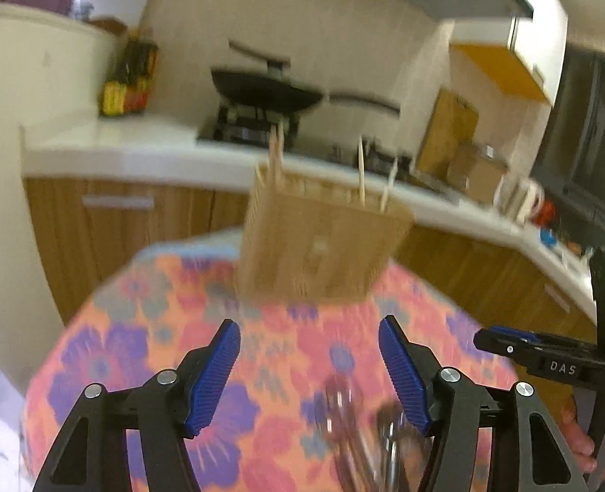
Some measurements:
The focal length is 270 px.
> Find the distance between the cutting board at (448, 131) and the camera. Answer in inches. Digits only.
43
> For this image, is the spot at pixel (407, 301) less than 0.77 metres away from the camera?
Yes.
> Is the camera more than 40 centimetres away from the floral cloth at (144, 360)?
No.
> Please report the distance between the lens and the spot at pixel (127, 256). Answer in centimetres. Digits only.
45
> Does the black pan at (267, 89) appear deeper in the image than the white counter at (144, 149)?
Yes.
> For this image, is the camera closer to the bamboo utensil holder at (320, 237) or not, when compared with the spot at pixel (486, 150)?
Yes.
